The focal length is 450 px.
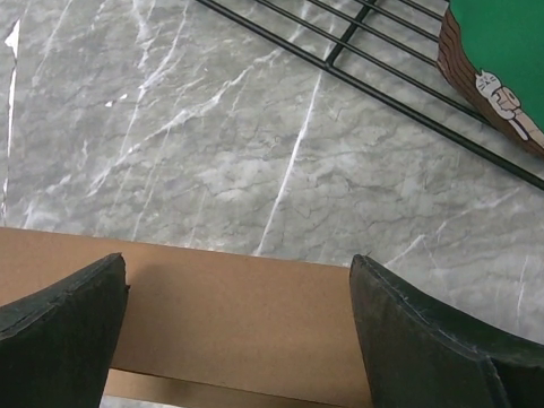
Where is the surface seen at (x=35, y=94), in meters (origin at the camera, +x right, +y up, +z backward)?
(-0.158, 0.073, -0.290)

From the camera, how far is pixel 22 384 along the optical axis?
0.08 meters

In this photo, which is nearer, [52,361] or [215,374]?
[52,361]

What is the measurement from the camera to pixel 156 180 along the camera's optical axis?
27.1 centimetres

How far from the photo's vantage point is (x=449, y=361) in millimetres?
75

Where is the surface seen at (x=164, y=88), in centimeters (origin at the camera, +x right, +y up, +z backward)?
(-6.9, 7.4, -28.3)

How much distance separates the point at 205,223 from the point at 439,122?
0.15 metres

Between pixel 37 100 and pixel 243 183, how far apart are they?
0.15 m

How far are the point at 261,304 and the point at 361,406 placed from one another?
0.04 metres

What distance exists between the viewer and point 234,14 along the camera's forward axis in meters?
0.27

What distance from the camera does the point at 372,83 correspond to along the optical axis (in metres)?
0.27

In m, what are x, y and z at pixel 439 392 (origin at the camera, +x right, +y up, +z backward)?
(0.030, -0.034, -0.079)

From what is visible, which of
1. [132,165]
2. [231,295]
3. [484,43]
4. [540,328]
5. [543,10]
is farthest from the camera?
[132,165]

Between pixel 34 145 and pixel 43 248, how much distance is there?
14.5 cm

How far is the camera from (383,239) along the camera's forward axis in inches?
9.98

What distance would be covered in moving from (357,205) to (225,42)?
13.4 centimetres

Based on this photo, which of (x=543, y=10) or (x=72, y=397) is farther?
(x=543, y=10)

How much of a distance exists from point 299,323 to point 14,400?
3.28 inches

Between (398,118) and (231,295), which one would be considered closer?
(231,295)

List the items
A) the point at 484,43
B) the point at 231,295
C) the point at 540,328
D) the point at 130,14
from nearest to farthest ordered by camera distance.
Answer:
the point at 231,295 < the point at 484,43 < the point at 540,328 < the point at 130,14

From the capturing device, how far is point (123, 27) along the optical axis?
0.968 ft

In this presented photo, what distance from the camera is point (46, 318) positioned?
0.299ft

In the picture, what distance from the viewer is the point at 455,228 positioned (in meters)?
0.25
